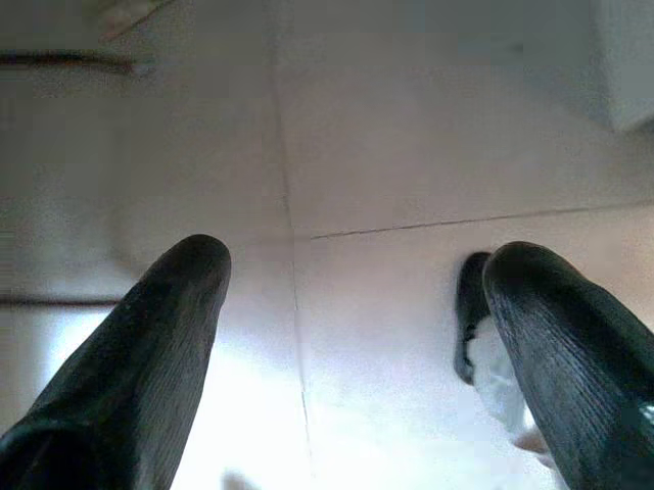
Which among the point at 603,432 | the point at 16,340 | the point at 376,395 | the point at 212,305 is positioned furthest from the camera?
the point at 16,340

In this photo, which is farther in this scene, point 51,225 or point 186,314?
point 51,225

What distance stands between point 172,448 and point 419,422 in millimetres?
628

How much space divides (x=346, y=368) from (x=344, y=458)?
145 millimetres

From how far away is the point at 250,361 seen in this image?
68.5cm

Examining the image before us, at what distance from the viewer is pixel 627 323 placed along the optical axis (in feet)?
0.21

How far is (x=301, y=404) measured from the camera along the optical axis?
0.67 meters

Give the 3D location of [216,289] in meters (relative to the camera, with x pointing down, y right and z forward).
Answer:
(0.009, -0.025, 0.093)

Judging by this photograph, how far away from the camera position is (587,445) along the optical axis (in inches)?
2.54

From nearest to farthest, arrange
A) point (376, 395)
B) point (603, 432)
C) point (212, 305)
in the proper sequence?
point (603, 432)
point (212, 305)
point (376, 395)

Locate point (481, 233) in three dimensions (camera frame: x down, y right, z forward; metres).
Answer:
(-0.021, 0.221, 0.601)

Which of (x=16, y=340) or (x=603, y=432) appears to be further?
(x=16, y=340)

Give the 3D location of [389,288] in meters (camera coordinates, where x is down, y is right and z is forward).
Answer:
(0.061, 0.093, 0.631)

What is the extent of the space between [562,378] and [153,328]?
6.8cm

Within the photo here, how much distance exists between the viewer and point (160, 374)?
6.3 cm

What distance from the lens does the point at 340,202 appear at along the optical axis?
640 millimetres

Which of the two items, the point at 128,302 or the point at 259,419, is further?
the point at 259,419

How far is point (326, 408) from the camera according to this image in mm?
662

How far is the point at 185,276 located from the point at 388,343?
0.58 meters

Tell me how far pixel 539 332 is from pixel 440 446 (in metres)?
0.63

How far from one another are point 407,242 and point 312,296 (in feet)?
0.56

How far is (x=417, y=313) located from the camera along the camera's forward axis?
0.62 metres

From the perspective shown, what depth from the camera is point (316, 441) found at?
66.8cm
